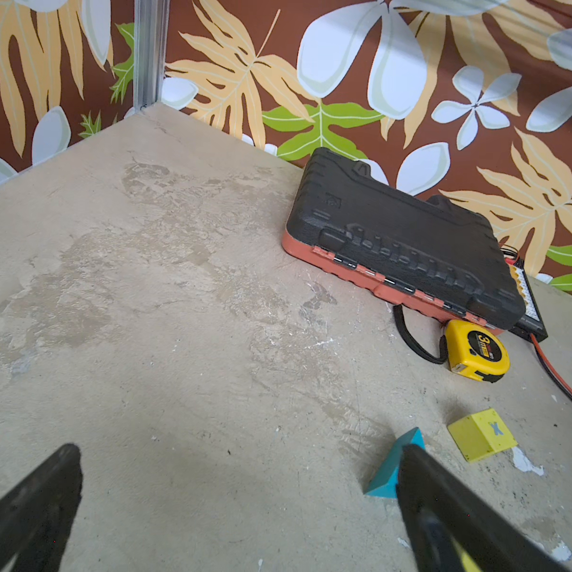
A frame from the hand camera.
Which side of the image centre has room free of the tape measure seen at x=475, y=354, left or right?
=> left
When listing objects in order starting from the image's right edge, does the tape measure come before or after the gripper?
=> before
